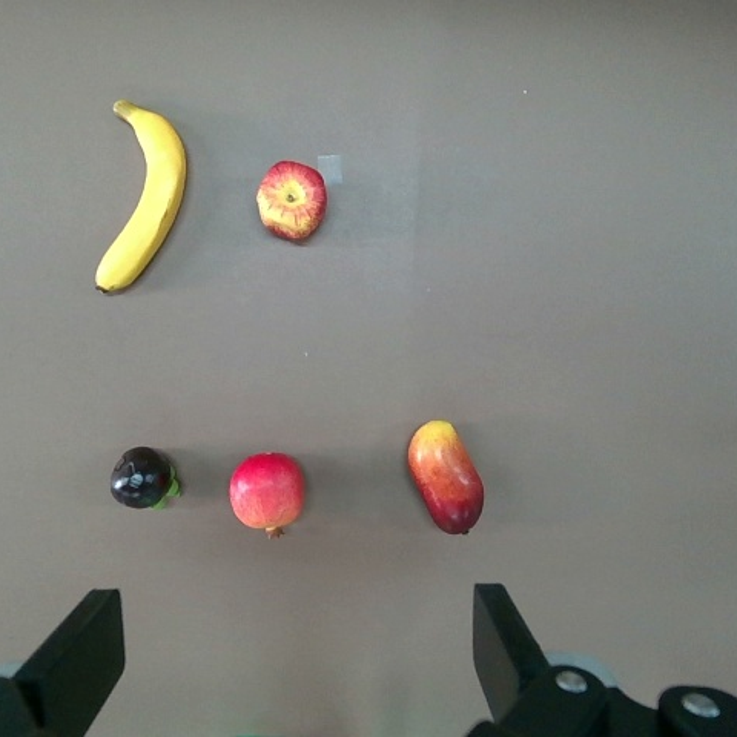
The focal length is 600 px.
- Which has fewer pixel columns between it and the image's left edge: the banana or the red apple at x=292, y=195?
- the banana
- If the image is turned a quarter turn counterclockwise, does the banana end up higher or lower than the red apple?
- lower
